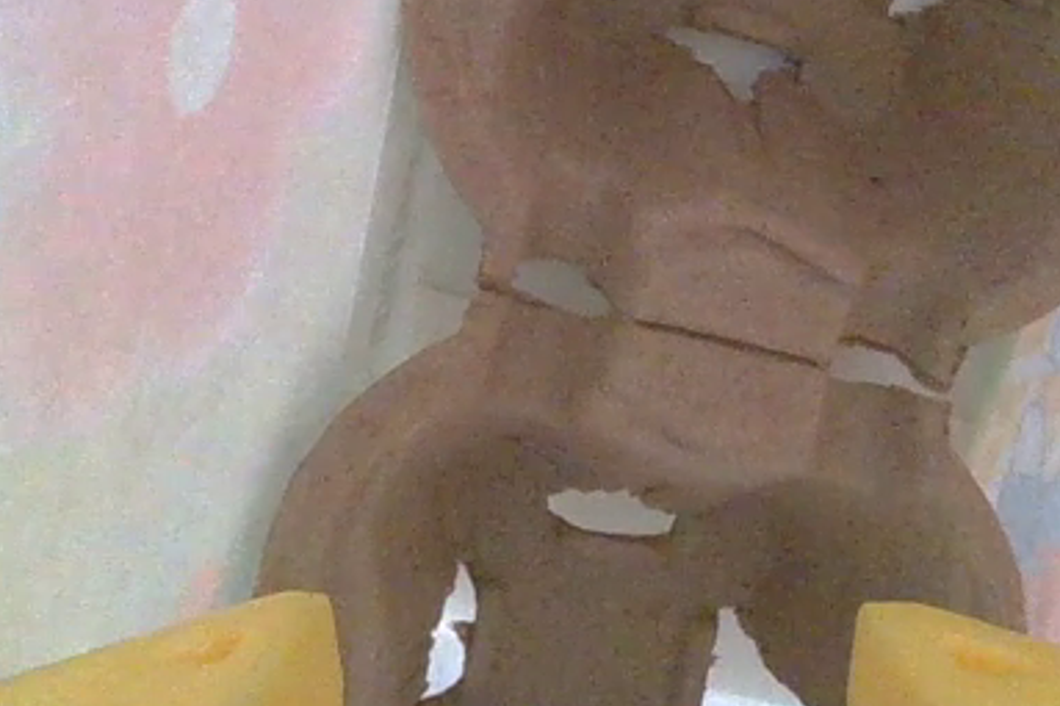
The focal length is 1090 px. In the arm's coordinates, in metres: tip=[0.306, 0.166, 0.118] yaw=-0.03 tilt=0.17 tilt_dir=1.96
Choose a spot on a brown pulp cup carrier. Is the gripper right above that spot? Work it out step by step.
Brown pulp cup carrier: at (812, 56)
Spot straight below the gripper: (625, 400)
Error right in the image ≈ 0.028 m
Error up in the image ≈ 0.040 m
Image right, in the arm's axes = (cos(yaw), sin(yaw)) = (cos(-0.03), sin(-0.03)) = (1.000, -0.030)
Image up, in the arm's axes = (-sin(yaw), cos(yaw)) = (0.030, 1.000)
Move = error right · image right + error up · image up = 0.028 · (1.000, -0.030) + 0.040 · (0.030, 1.000) = (0.029, 0.039) m
Target = tip + move = (0.306, 0.166) + (0.029, 0.039) = (0.335, 0.205) m
Length of the move = √(0.029² + 0.039²) = 0.049 m
Lined up (within 0.02 m)? 0.049 ≥ 0.02, so no
